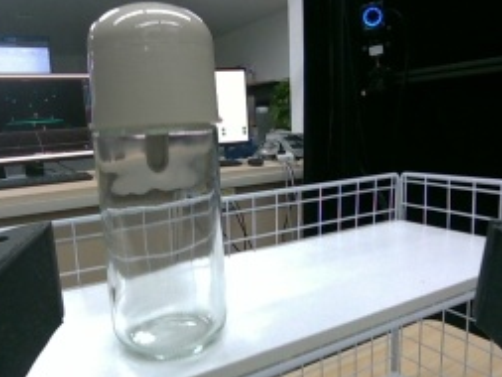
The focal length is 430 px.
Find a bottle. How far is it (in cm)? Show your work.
Location: (159, 211)
Edges: (148, 2), (169, 358)
Apparent span = sqrt((169 - 148)**2 + (358 - 2)**2) = 357 px
Physical span ~ 16.3 cm
Depth = focal length * physical span / apparent span = 430 * 16.3 / 357 = 19.6 cm
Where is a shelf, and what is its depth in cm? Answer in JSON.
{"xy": [338, 278], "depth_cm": 30.6}
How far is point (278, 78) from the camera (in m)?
5.62
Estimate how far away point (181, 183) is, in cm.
19.3
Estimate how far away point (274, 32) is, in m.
5.52
